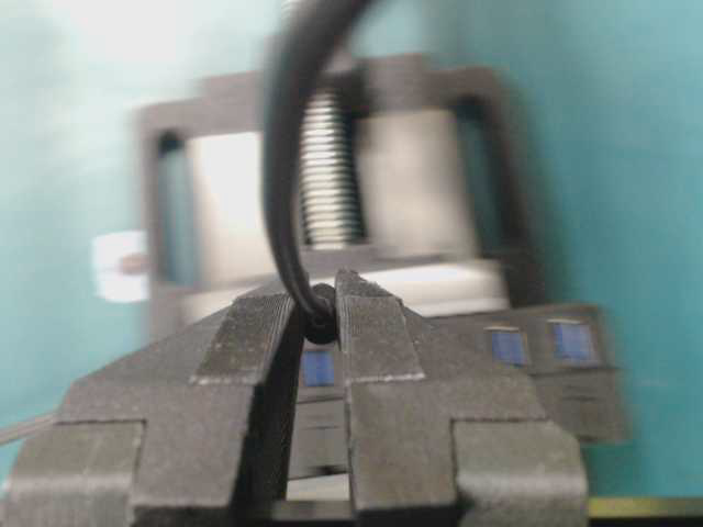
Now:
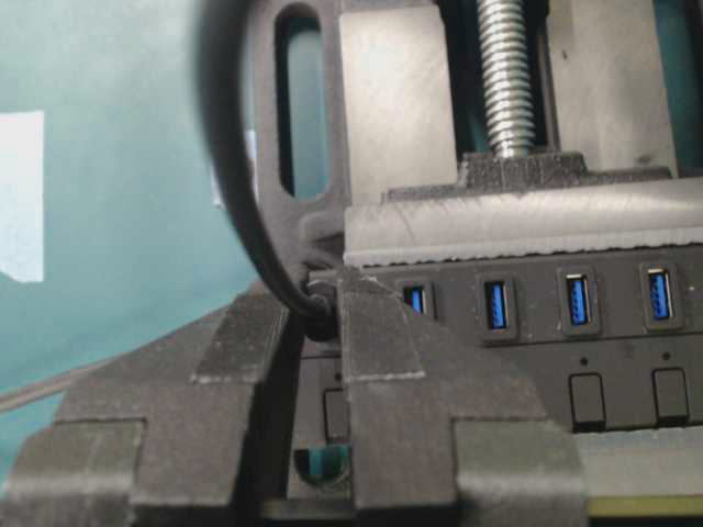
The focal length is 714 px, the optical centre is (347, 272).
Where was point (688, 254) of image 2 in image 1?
[479, 320]
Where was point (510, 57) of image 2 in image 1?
[336, 171]
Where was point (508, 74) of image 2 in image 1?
[333, 180]
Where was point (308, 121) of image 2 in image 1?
[179, 226]
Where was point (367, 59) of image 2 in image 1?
[220, 173]
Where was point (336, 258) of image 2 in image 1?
hidden
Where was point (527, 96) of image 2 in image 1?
[350, 197]
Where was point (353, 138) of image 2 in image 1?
[209, 240]
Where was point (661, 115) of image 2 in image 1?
[466, 207]
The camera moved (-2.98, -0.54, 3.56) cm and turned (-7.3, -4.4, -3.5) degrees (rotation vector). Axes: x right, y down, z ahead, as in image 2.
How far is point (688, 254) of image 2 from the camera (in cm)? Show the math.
Match in image 1: (479, 320)
Lens distortion: small
With the camera's turn undone = (479, 320) rotated by (7.3, 4.4, 3.5) degrees = (536, 239)
Parallax in x = 536 - 688 = -152 px
Pixels from centre = 536 - 347 = 189 px
Depth = (focal length × move right - pixels from centre × move ahead) / parallax = (714 × (-2.98) - 189 × 3.56) / (-152) = (-2127.72 - 672.84) / (-152) = -2800.56 / (-152) = 18.4 cm
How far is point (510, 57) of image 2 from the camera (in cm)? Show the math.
Match in image 1: (336, 171)
Lens distortion: small
With the camera's turn undone = (336, 171) rotated by (7.3, 4.4, 3.5) degrees = (401, 77)
Parallax in x = 401 - 510 = -109 px
Pixels from centre = 401 - 347 = 54 px
Depth = (focal length × move right - pixels from centre × move ahead) / parallax = (714 × (-2.98) - 54 × 3.56) / (-109) = (-2127.72 - 192.24) / (-109) = -2319.96 / (-109) = 21.3 cm
